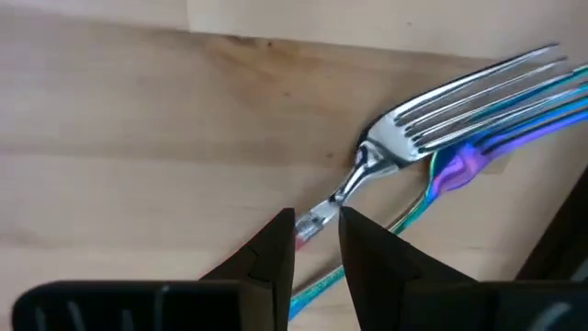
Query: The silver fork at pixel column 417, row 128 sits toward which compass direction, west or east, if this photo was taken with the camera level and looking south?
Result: West.
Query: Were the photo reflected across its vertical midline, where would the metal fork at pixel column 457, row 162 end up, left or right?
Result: Left.
